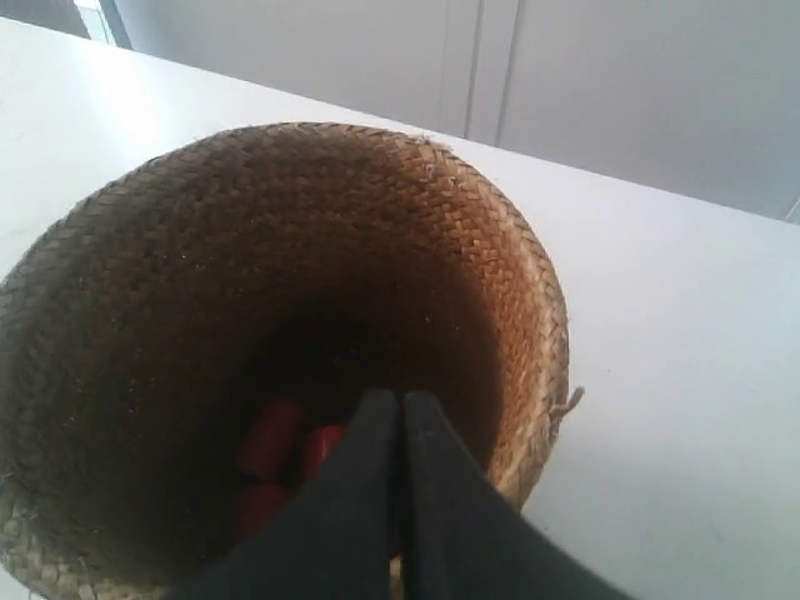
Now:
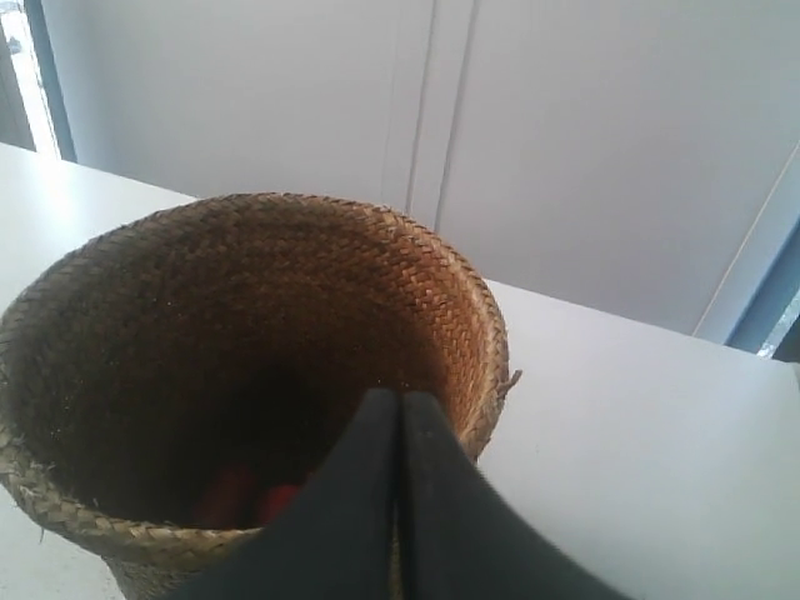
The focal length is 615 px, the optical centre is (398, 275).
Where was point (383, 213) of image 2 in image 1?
[419, 146]
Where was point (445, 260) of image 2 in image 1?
[495, 213]
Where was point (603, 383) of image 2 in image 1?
[689, 297]
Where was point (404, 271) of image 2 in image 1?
[447, 215]
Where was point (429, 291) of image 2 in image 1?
[477, 242]
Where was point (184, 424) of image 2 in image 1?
[222, 369]
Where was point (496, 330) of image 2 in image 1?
[554, 322]
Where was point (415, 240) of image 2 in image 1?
[459, 183]
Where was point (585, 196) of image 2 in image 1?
[685, 43]
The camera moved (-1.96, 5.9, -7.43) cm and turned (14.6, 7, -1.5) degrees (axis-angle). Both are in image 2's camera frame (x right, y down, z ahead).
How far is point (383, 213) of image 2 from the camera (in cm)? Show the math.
In image 1: (419, 146)
Lens distortion: small
Corrected for the turn = (419, 146) rotated by (-14.6, -7, 1.5) degrees = (345, 304)
Parallax in y = 304 - 213 = 91 px
Pixels from centre = 304 - 275 = 29 px
Depth = (focal length · move down - pixels from centre · move ahead) / parallax = (615 · 5.9 - 29 · (-7.43)) / 91 = (3628.5 - (-215.47)) / 91 = 3843.97 / 91 = 42.2 cm
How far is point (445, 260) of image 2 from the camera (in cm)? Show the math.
In image 1: (495, 213)
Lens distortion: small
Corrected for the turn = (495, 213) rotated by (-14.6, -7, 1.5) degrees = (419, 372)
Parallax in y = 372 - 260 = 112 px
Pixels from centre = 372 - 275 = 97 px
Depth = (focal length · move down - pixels from centre · move ahead) / parallax = (615 · 5.9 - 97 · (-7.43)) / 112 = (3628.5 - (-720.71)) / 112 = 4349.21 / 112 = 38.8 cm
